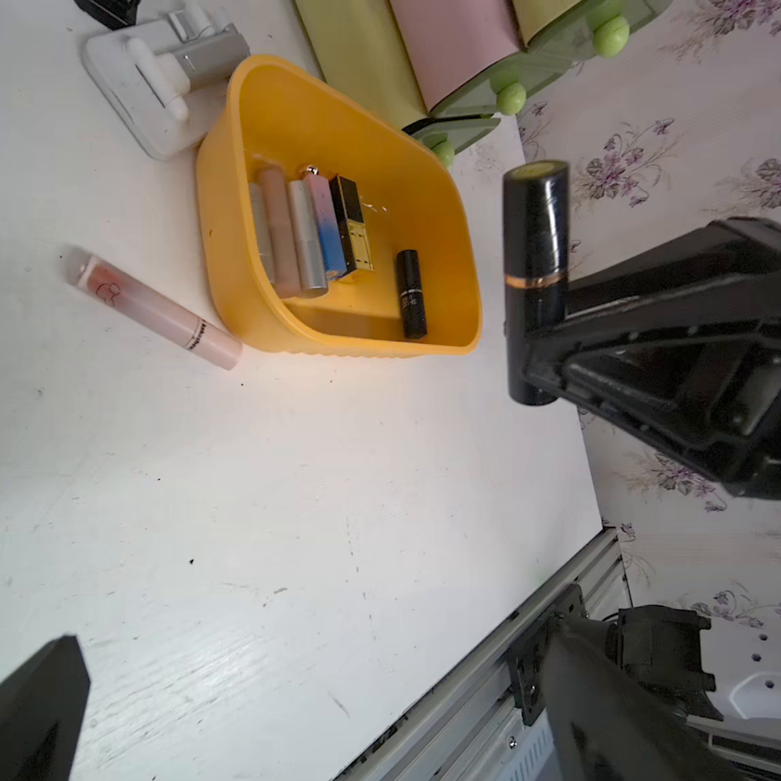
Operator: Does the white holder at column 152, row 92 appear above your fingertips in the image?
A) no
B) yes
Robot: B
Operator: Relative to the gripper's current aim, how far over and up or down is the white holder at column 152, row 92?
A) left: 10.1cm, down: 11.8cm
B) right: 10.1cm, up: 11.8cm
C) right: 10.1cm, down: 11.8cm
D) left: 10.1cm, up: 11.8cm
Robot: D
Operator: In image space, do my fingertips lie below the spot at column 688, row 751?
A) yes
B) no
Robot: B
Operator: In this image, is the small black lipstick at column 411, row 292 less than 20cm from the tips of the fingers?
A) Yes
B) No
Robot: B
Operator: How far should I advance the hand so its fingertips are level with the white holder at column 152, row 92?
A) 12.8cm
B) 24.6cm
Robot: B
